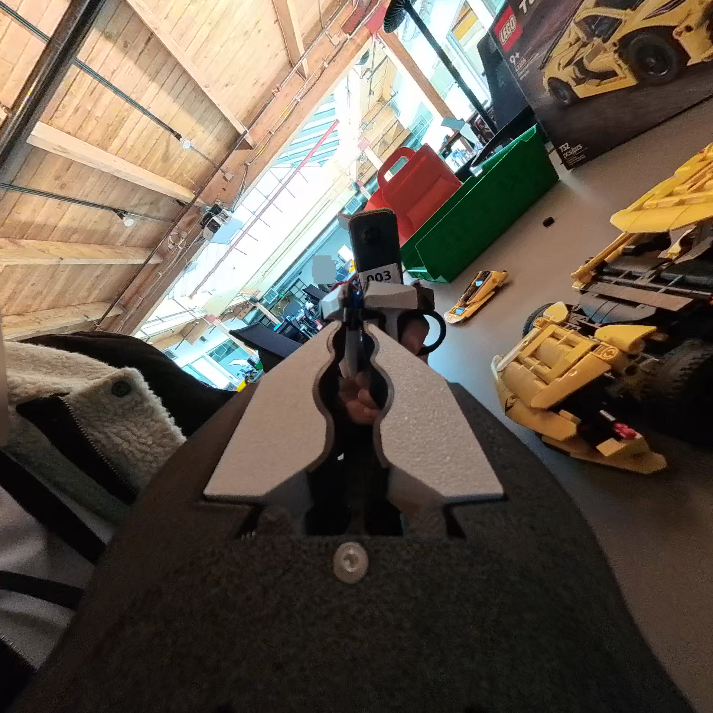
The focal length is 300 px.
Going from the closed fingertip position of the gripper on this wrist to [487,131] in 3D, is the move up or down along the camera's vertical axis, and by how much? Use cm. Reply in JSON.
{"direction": "up", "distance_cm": 210.3}

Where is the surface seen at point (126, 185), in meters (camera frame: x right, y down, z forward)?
(-2.857, -2.125, 3.709)

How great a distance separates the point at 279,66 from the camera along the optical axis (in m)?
4.206

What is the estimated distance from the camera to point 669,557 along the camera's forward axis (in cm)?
11.5

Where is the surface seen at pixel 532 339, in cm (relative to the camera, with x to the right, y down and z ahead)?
(11.5, -1.1, 19.6)

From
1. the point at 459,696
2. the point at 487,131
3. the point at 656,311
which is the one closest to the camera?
the point at 459,696

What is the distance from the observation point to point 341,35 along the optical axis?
166.92 inches

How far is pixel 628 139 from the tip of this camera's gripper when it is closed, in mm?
566

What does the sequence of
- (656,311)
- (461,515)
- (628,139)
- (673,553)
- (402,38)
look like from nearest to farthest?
1. (461,515)
2. (673,553)
3. (656,311)
4. (628,139)
5. (402,38)

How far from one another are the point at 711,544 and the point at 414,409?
0.128 m

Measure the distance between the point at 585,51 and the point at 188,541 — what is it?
652mm

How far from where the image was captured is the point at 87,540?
0.219 m

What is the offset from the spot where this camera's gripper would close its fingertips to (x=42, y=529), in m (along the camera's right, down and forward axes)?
(-0.219, 0.137, 0.057)

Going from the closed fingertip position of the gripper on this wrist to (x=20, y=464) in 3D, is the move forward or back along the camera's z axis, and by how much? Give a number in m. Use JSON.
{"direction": "forward", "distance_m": 0.058}

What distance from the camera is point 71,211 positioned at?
3409 mm

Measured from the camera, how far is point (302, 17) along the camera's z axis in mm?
3784

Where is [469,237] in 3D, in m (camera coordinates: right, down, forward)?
(0.211, -0.221, 0.558)

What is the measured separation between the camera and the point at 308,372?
0.326 ft

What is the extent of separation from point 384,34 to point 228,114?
103.26 inches

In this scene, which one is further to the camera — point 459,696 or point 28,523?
point 28,523

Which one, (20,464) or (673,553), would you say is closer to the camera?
(673,553)

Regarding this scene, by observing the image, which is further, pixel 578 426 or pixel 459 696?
pixel 578 426

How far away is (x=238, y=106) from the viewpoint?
4.159 meters

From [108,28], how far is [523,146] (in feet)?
12.111

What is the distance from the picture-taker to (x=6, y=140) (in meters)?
2.052

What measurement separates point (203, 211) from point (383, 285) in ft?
19.262

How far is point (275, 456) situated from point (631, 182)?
0.482 m
